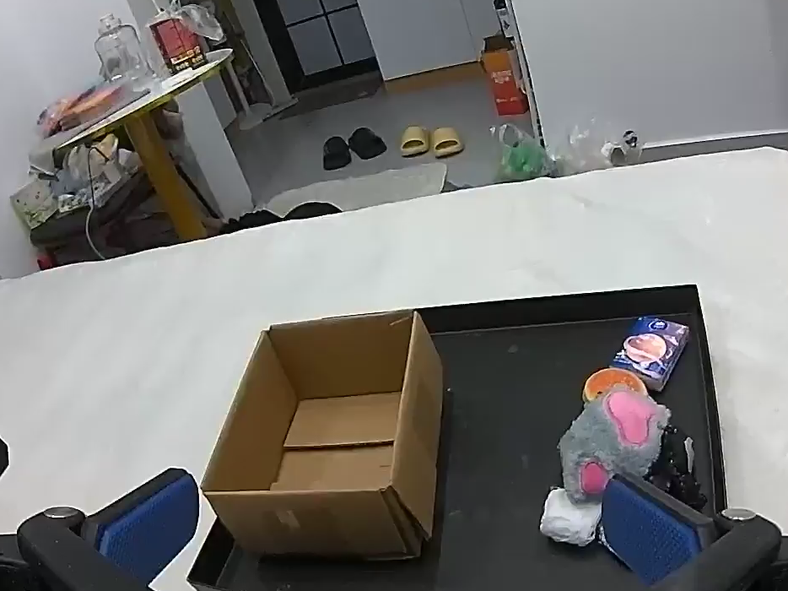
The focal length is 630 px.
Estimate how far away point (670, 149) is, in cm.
151.8
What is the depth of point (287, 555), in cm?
45.5
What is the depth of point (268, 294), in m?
0.80
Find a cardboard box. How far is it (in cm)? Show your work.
Position in the image: (322, 461)
Edge pixels: (222, 429), (438, 437)
Span in pixels = sqrt((438 - 222)^2 + (437 - 429)^2) = 216 px
True span: about 16.2 cm
Depth = focal length * true span / span in pixels = 630 * 16.2 / 216 = 47.2 cm
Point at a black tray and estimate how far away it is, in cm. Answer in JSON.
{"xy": [487, 583], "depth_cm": 39.2}
